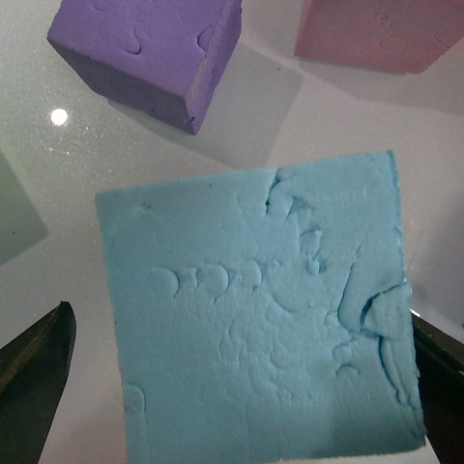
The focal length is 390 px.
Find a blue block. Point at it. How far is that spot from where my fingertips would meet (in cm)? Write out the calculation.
Where the fingertips would meet: pixel (224, 319), depth ≈ 10.2 cm
Blue block: pixel (269, 318), depth ≈ 7.6 cm
Forward = object depth - fingertip depth = 7.6 - 10.2 = -2.6 cm
Right of the fingertips ≈ 0.7 cm
Down from the fingertips ≈ -0.5 cm
Total distance = √(forward² + right² + down²) = √((-2.6)² + 0.7² + (-0.5)²) = 2.7 cm
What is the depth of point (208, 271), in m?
0.077
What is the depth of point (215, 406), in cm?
7.6
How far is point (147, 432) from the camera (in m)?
0.076
